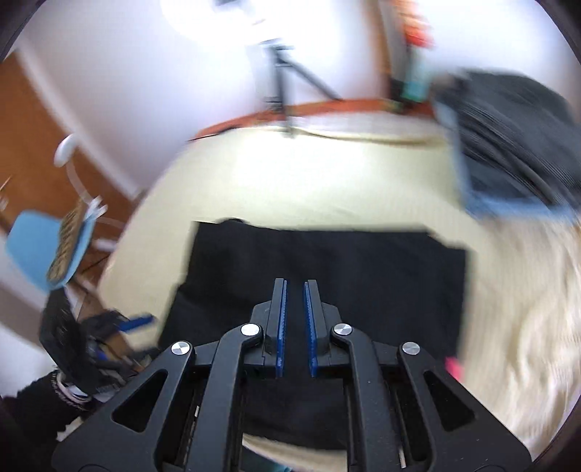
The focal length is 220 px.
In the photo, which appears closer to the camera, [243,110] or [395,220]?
[395,220]

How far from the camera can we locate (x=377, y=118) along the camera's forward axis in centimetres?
32.6

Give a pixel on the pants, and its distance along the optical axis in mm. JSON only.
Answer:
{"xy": [363, 261], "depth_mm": 187}

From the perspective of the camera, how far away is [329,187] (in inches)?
10.90

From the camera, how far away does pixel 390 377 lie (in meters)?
0.06

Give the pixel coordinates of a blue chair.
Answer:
[40,247]

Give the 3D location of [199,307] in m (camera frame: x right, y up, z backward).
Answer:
(-0.104, -0.085, -0.228)

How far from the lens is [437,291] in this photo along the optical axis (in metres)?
0.15

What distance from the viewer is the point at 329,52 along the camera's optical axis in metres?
0.34

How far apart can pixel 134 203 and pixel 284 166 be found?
1618mm

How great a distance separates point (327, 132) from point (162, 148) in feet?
2.83

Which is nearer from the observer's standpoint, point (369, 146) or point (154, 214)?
point (369, 146)

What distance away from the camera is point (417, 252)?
176 mm

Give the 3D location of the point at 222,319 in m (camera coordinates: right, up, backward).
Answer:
(-0.072, -0.091, -0.212)

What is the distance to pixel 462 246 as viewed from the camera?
0.17 meters

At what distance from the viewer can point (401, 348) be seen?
6.3 cm

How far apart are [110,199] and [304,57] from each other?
161.3 cm

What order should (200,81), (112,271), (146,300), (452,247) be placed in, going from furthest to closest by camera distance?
(200,81)
(112,271)
(146,300)
(452,247)

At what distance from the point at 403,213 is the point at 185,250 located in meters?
0.30
